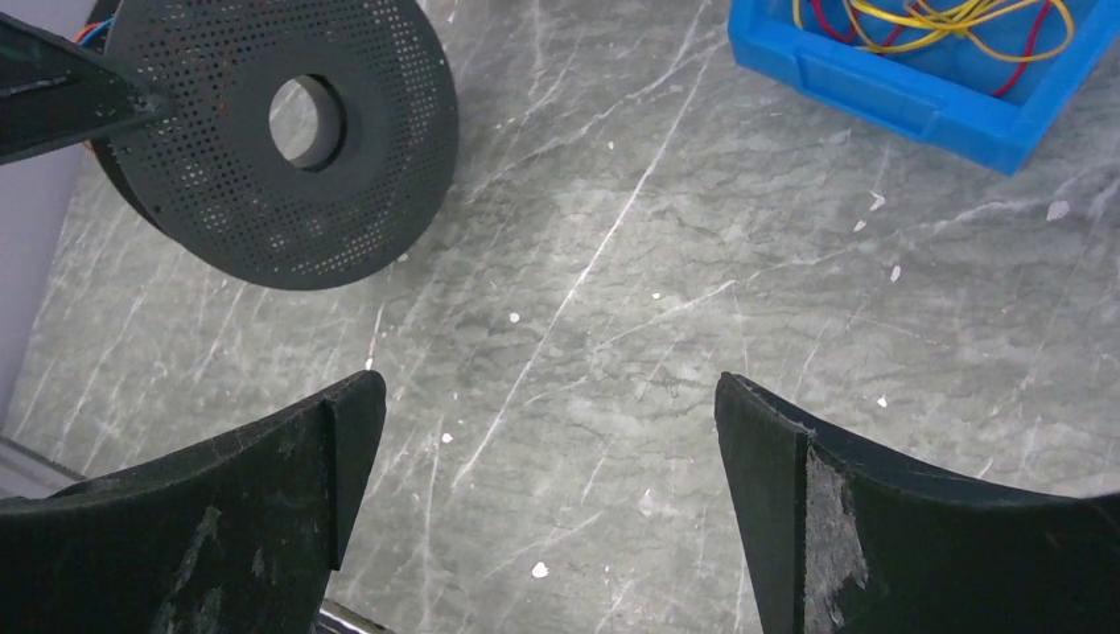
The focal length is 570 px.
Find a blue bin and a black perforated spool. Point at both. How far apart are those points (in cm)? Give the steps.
Blue bin: pixel (919, 91), depth ≈ 25.7 cm
Black perforated spool: pixel (301, 225), depth ≈ 33.9 cm
Difference in the image plane ≈ 32.1 cm
Depth difference = 33.9 − 25.7 = 8.2 cm
Distance = √(difference in the image plane² + depth difference²) = √(32.1² + 8.2²) = 33.1 cm
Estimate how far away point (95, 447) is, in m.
0.56
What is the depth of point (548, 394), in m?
0.37
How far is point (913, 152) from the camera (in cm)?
30.4
